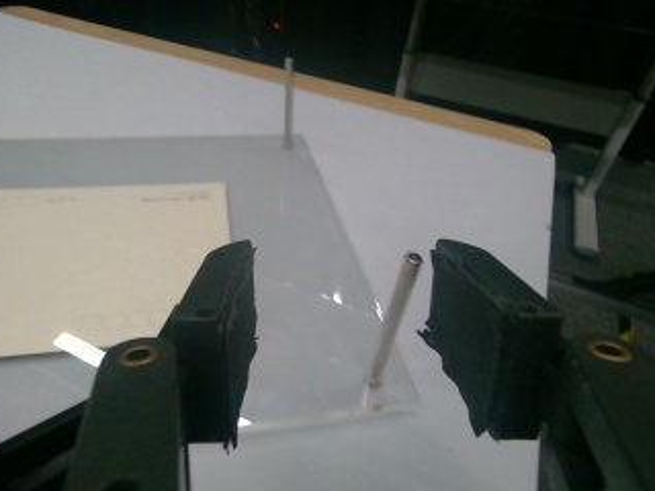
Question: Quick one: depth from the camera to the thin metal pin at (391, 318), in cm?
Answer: It's 16.1 centimeters away.

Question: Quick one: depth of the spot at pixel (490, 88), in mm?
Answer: Roughly 1686 millimeters from the viewpoint.

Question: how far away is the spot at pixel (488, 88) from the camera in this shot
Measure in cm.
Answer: I'd say 168.9 centimeters.

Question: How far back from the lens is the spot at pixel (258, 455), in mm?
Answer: It's 161 millimeters away.

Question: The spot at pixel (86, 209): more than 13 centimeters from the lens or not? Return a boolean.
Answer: True

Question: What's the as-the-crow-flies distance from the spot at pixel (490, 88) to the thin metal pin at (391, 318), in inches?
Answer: ~68.6 inches

